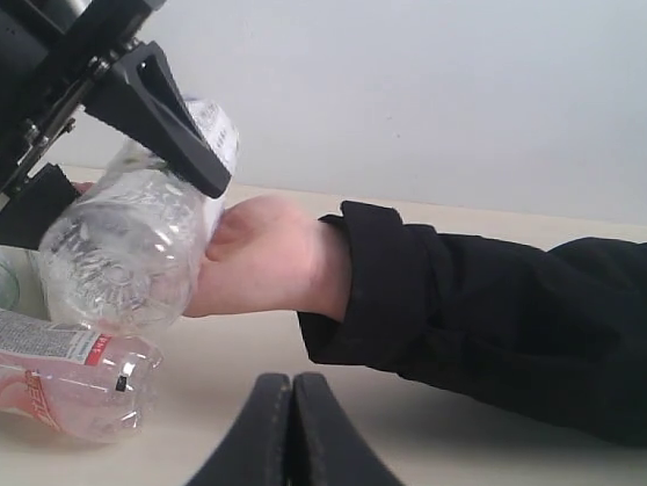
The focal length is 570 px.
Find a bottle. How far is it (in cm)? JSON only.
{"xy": [77, 379], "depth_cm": 28.8}
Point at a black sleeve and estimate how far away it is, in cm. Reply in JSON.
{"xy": [543, 335], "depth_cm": 30.3}
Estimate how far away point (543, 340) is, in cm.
30.3
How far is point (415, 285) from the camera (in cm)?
29.5
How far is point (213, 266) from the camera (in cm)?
27.2
